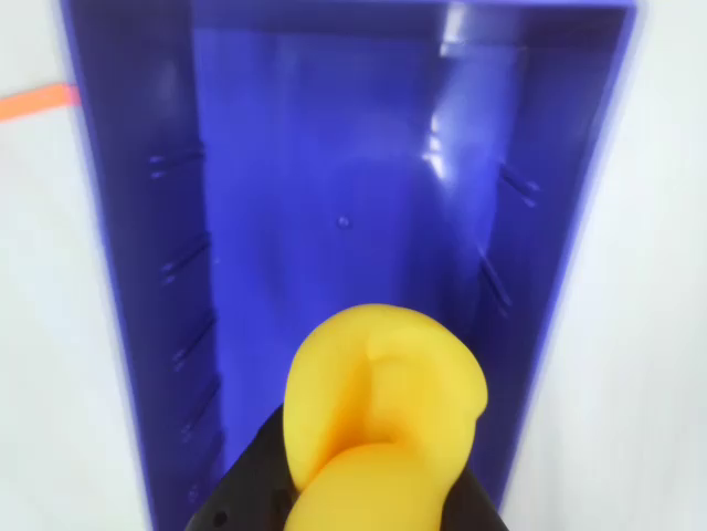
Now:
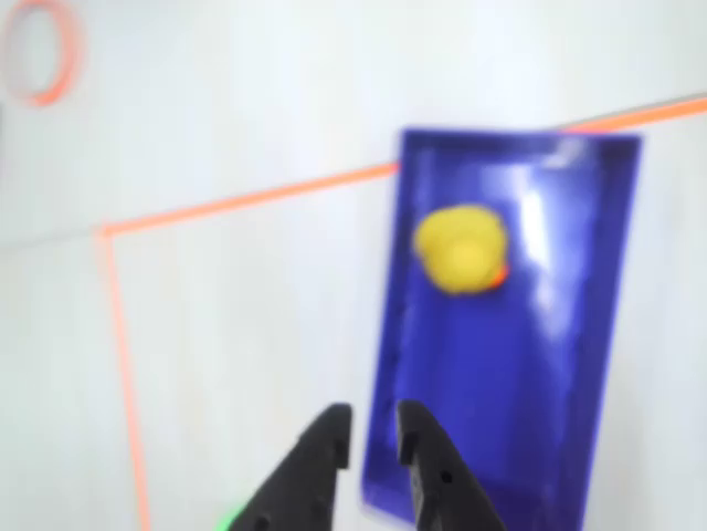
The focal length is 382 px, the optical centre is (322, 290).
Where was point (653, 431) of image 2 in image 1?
[552, 415]
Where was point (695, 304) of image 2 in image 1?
[626, 257]
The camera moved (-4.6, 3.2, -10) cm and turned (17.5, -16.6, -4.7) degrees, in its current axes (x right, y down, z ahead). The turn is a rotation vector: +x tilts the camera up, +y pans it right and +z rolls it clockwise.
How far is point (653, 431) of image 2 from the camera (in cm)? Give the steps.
Match in image 1: (552, 415)
Lens distortion: small
With the camera's turn undone = (552, 415) rotated by (-17.5, 16.6, 4.7) degrees = (799, 671)
Shift in y = 671 - 431 = 240 px
Pixels from centre = 671 - 290 = 381 px
Depth = (focal length · move down - pixels from centre · move ahead) / shift = (382 · 3.2 - 381 · (-10)) / 240 = (1222.4 - (-3810)) / 240 = 5032.4 / 240 = 21.0 cm
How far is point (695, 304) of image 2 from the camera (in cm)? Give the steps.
Match in image 1: (626, 257)
Lens distortion: small
With the camera's turn undone = (626, 257) rotated by (-17.5, 16.6, 4.7) degrees = (886, 428)
Shift in x = 886 - 695 = 191 px
Pixels from centre = 886 - 322 = 564 px
Depth = (focal length · move right - pixels from centre · move ahead) / shift = (382 · (-4.6) - 564 · (-10)) / 191 = (-1757.2 - (-5640)) / 191 = 3882.8 / 191 = 20.3 cm
